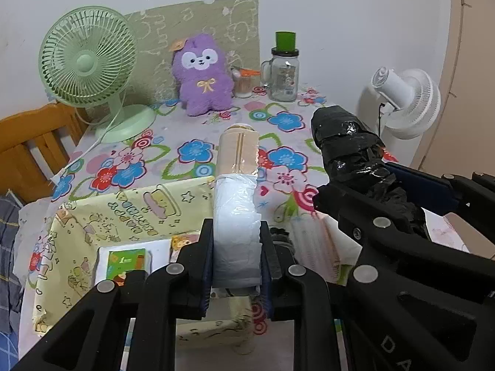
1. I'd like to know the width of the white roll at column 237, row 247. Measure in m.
Looks like 0.021 m.
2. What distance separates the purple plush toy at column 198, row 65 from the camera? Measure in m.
The depth is 0.512 m.
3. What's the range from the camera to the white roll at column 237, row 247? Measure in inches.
Approximately 3.8 in.
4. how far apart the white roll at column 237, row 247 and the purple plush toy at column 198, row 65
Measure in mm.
Somewhere around 512 mm.
